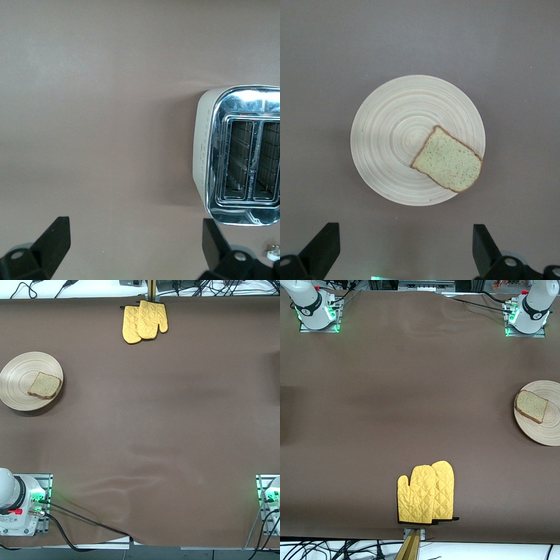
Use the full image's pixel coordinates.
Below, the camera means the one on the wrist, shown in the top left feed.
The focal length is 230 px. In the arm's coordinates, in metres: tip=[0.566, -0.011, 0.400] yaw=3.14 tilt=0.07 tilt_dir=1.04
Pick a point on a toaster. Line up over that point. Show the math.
Toaster: pixel (249, 154)
Spot straight below the gripper: (152, 136)
Offset right in the image: about 0.170 m
Offset up in the image: about -0.006 m
Image right, in the arm's axes = (cos(yaw), sin(yaw)) = (cos(3.14), sin(3.14)) = (-1.000, 0.002)
Image up, in the arm's axes = (-sin(yaw), cos(yaw)) = (-0.002, -1.000)
Move = offset right * image right + offset up * image up = 0.170 * (-1.000, 0.002) + (-0.006) * (-0.002, -1.000) = (-0.170, 0.006) m
Target = tip + move = (0.566, -0.011) + (-0.170, 0.006) = (0.396, -0.005) m
Distance to move = sqrt((-0.170)^2 + 0.006^2) = 0.170 m
Lined up already (within 0.02 m)? 0.170 >= 0.02, so no
